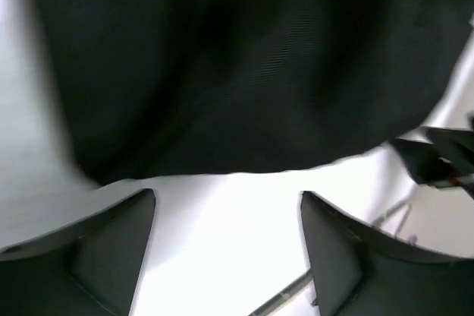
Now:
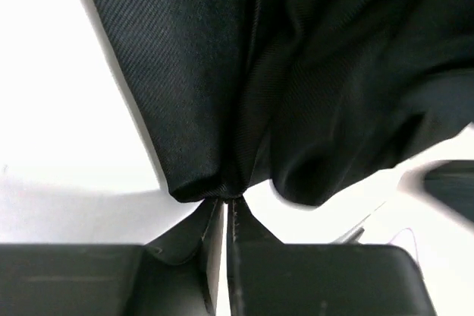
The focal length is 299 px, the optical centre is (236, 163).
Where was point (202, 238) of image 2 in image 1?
on the gripper
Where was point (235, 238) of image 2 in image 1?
on the gripper
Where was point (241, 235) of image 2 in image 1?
on the gripper
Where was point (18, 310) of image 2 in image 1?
on the gripper
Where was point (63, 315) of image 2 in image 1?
on the gripper
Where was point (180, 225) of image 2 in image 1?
on the gripper
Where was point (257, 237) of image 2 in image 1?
on the gripper
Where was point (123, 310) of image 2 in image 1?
on the gripper
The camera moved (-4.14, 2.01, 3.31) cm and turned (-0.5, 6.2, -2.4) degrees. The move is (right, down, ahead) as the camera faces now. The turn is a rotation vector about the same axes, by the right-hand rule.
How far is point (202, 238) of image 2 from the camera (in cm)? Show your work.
Same point in image 1: it moves with the camera, so can't triangulate
Depth by eye ≈ 8.6 cm
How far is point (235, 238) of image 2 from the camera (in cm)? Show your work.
Same point in image 1: it moves with the camera, so can't triangulate
Depth by eye ≈ 8.7 cm
